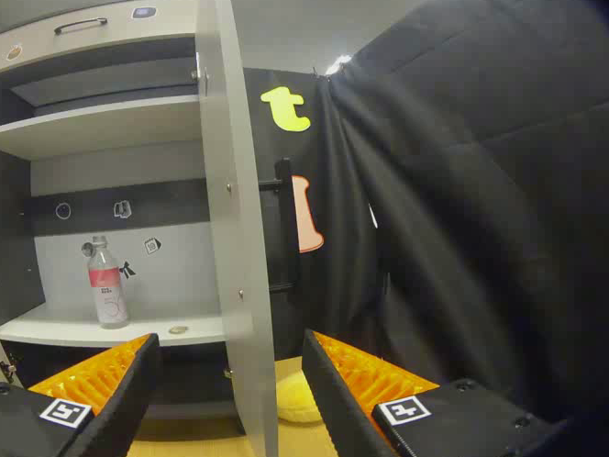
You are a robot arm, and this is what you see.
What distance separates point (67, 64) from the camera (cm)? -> ~34.2 centimetres
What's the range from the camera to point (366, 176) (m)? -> ~1.193 metres
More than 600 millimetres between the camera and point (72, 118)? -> no
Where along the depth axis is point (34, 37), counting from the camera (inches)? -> ~10.0 inches
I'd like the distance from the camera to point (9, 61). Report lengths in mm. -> ~243 millimetres
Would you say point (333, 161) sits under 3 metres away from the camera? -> yes
